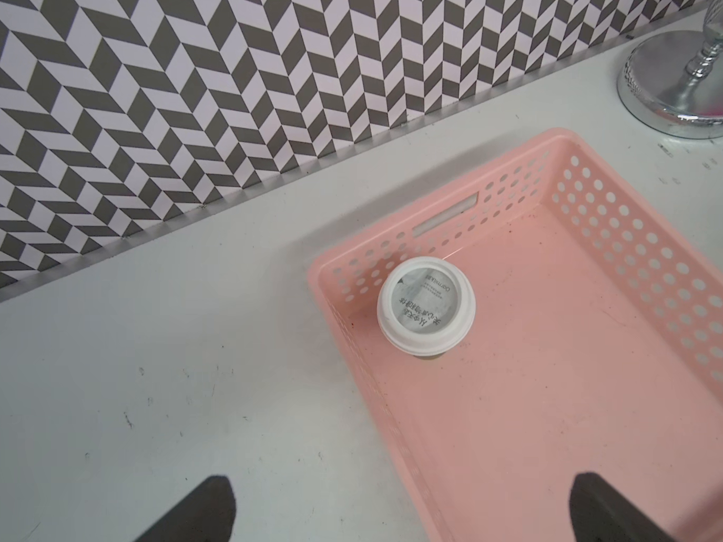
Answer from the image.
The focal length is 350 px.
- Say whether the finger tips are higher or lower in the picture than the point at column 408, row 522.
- Higher
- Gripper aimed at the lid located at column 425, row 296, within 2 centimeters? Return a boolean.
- False
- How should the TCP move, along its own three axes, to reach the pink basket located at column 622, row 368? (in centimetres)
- Right: 20.4 centimeters / down: 11.0 centimeters / forward: 17.4 centimeters
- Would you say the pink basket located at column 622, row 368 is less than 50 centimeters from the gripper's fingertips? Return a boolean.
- True
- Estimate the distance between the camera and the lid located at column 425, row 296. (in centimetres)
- 26.7 centimeters
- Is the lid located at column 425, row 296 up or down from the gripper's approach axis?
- Down
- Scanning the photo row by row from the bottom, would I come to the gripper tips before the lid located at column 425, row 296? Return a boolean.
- True
